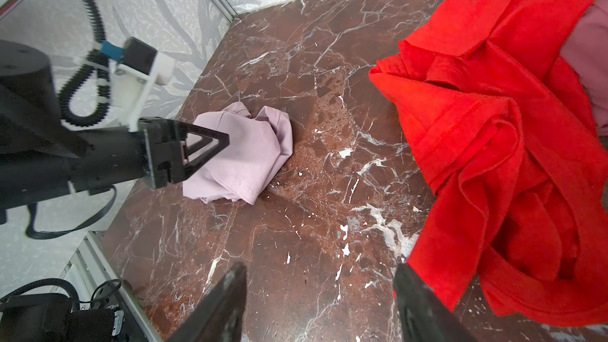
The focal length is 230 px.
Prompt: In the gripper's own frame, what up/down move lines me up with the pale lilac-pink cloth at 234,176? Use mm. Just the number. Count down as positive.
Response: 120

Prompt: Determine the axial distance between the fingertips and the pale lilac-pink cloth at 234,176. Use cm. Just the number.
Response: 23.8

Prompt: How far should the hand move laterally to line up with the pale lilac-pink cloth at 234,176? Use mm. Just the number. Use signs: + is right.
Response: -126

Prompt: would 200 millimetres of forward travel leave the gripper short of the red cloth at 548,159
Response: No

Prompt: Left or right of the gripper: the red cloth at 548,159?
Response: right

